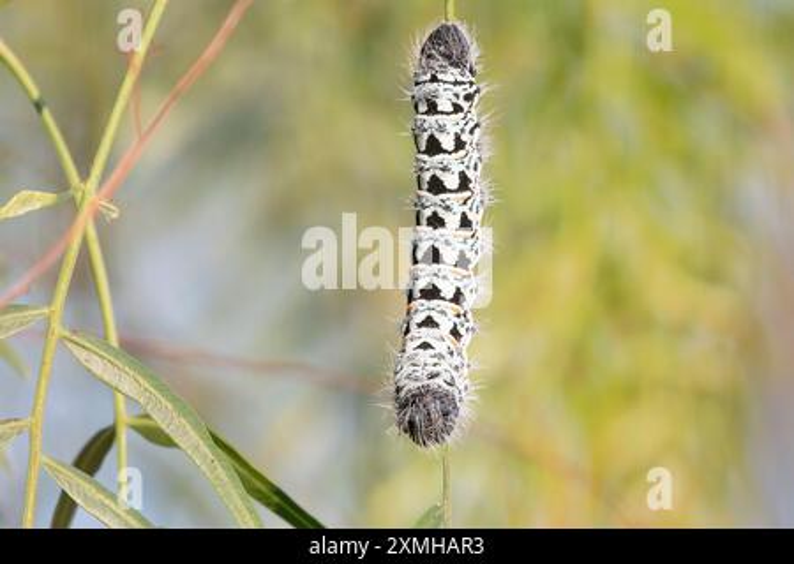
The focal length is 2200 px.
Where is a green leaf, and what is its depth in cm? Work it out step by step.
Position in the image: (166, 416)
Edge pixels: (74, 333), (260, 526)
Span in the image = √((260 − 74)² + (526 − 333)²) = 268 px
Physical span ≈ 3.8 cm
Distance = focal length × physical span / span in the image = 2200 × 3.8 / 268 = 31.2 cm
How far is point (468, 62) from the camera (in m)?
0.373
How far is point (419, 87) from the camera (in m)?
0.374
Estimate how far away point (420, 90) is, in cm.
37.3
